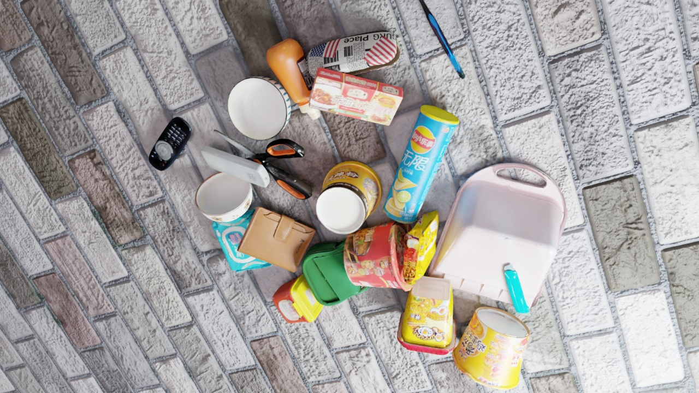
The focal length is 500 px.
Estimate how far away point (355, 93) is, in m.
0.864
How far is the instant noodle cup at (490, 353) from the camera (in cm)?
99.0
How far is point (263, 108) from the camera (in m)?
0.902
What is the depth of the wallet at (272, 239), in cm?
103.1
